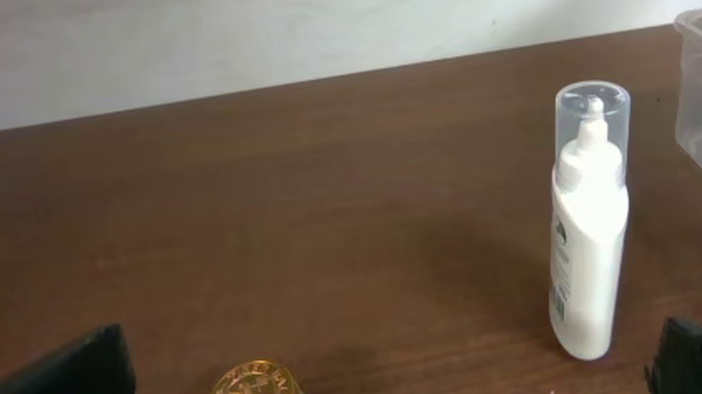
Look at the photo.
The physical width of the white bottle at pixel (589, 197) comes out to 3 cm.
